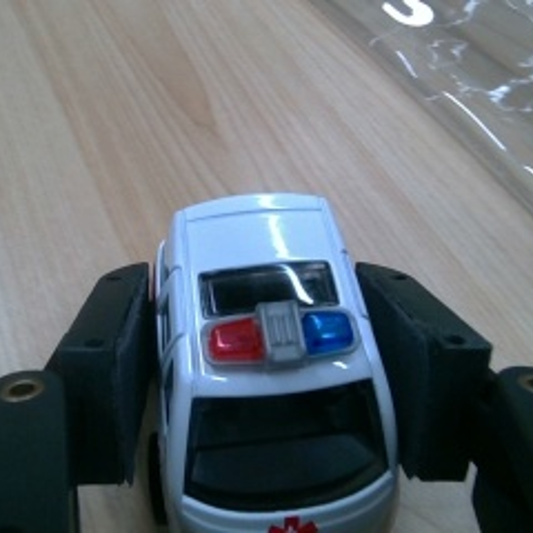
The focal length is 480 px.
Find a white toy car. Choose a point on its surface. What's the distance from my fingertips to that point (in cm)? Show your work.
Where the fingertips would meet: at (250, 303), depth ≈ 11.2 cm
White toy car: at (276, 427), depth ≈ 7.2 cm
Ahead = object depth − fingertip depth = 7.2 − 11.2 = -4.0 cm
Right of the fingertips ≈ 0.1 cm
Down from the fingertips ≈ 1.6 cm
Straight-line distance = √(ahead² + right² + down²) = √((-4.0)² + 0.1² + 1.6²) = 4.3 cm
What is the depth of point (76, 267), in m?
0.128
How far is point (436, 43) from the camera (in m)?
0.173
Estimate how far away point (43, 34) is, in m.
0.182
